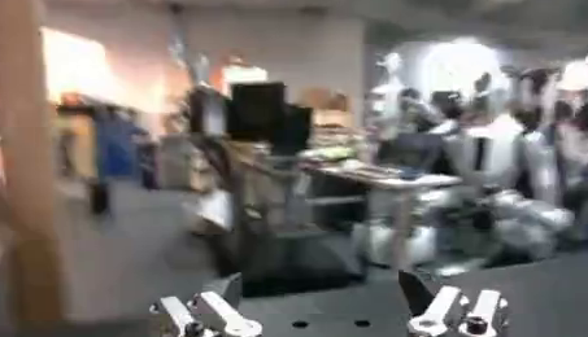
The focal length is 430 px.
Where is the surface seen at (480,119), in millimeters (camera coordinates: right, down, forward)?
(905, -235, 2055)

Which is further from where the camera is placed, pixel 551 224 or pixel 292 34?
pixel 292 34

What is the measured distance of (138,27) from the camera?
19.570 ft

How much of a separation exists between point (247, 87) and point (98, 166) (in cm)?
429.9

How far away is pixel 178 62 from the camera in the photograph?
6.12m

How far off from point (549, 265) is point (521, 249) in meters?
1.57

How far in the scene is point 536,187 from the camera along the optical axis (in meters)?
1.82

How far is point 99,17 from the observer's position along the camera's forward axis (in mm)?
5845

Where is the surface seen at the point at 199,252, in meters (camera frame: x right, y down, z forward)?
(-0.769, 0.683, 3.485)

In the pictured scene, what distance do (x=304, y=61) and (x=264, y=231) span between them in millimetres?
4972

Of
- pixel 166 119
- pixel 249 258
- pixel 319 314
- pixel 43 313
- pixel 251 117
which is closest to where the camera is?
pixel 319 314

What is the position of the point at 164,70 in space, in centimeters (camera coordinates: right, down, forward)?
(-182.7, -137.8, 610.0)

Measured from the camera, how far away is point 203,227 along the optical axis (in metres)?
4.13

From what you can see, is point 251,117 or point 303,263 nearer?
point 303,263

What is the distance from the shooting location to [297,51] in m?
6.33

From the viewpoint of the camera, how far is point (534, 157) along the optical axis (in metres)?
1.83

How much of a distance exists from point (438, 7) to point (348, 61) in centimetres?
156.5

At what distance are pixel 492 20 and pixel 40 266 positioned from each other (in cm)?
693.2

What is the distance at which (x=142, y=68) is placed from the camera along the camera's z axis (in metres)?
6.04

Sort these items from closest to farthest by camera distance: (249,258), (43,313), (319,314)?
(319,314) < (43,313) < (249,258)

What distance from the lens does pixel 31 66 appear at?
98.7 centimetres

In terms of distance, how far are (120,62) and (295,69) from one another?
8.036 ft

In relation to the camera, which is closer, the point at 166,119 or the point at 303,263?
the point at 303,263
